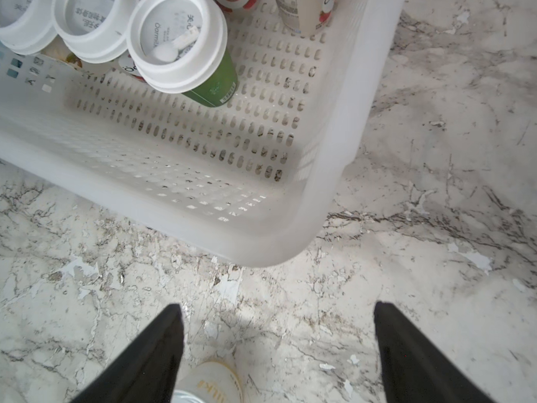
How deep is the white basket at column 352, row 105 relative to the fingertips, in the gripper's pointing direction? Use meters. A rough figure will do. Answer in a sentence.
Projected onto the approach axis, the distance from the fingertips to the white basket at column 352, row 105 comes to 0.07 meters.
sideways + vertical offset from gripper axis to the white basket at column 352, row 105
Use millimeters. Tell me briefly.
Shift 38 millimeters right and 59 millimeters up.
